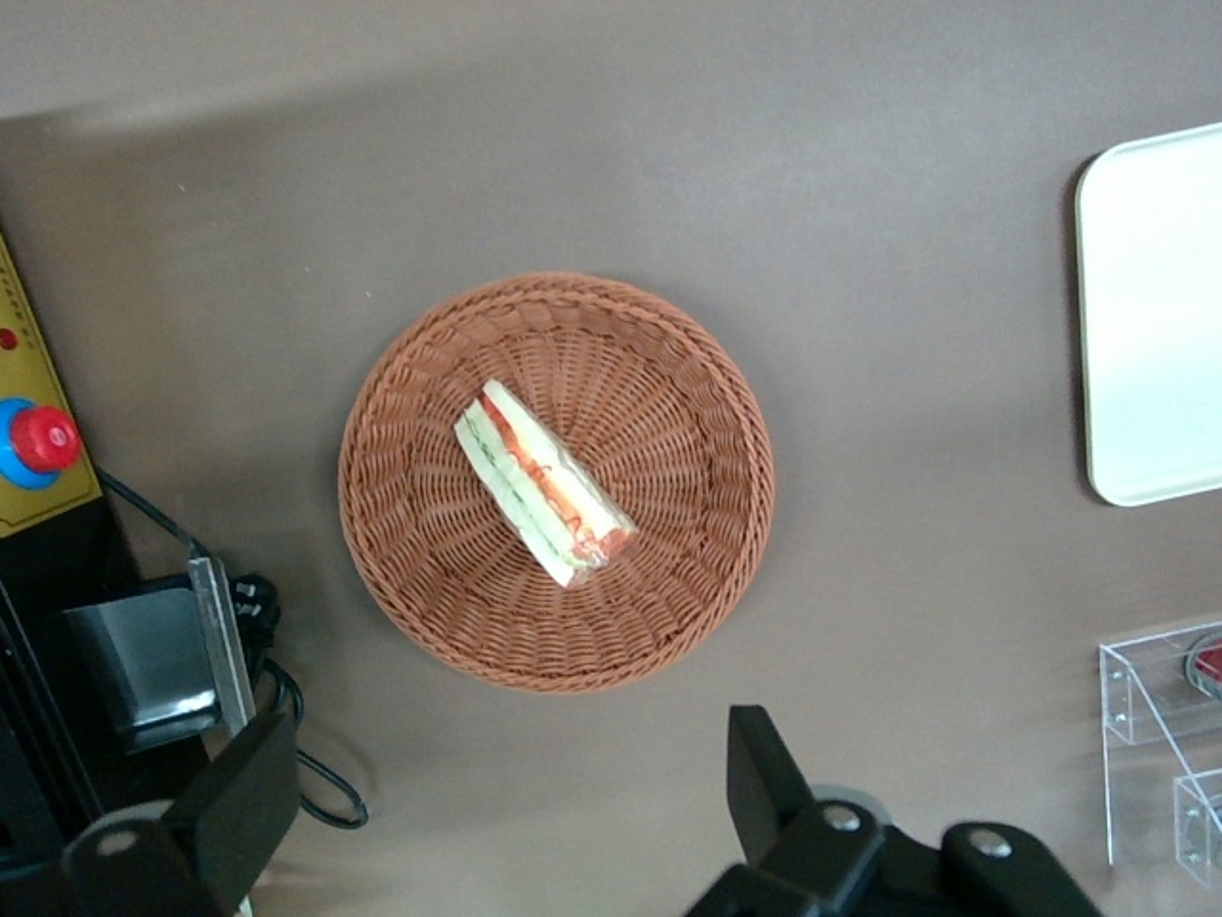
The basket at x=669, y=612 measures 293 mm across.
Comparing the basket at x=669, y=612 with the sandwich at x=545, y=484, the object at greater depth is the basket.
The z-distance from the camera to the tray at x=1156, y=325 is 543 mm.
